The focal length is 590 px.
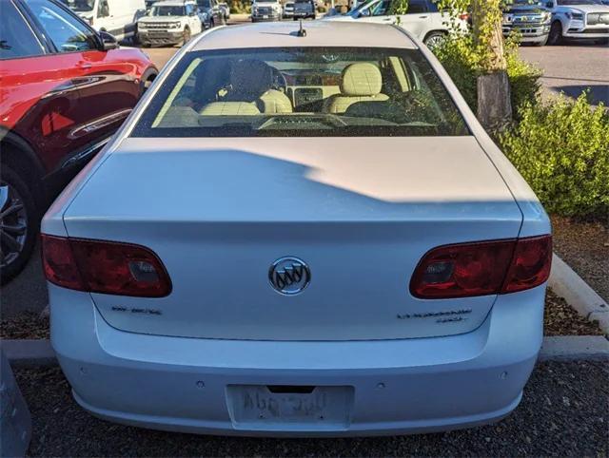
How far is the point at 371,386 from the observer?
194cm

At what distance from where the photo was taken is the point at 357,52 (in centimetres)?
326

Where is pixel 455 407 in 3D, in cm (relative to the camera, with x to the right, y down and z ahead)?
(52, 61, 202)

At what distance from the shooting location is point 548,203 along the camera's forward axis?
4.57m

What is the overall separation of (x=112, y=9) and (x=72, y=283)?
20.1 meters

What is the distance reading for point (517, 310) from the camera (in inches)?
80.0

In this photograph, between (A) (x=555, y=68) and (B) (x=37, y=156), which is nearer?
(B) (x=37, y=156)

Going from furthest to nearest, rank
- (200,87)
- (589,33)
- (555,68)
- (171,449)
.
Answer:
(589,33) → (555,68) → (200,87) → (171,449)

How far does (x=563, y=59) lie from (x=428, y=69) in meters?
15.3

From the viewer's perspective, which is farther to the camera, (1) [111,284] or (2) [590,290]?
(2) [590,290]

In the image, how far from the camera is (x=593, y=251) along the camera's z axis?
426 centimetres

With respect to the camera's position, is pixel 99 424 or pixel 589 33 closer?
pixel 99 424

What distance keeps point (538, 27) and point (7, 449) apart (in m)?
20.0

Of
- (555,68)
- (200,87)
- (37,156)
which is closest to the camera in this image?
(200,87)

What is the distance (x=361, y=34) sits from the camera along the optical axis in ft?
11.5

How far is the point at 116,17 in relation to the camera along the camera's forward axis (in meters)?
20.1

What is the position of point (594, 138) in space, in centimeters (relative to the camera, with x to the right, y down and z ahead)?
(223, -70, 452)

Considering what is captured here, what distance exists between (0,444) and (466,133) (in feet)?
7.81

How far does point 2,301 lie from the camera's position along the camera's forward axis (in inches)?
156

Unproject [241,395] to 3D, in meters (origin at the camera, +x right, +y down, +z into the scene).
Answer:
(-0.22, 0.57, 2.01)

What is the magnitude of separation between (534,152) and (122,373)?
12.0ft

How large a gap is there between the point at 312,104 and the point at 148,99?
0.89 meters

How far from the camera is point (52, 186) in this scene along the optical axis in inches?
180
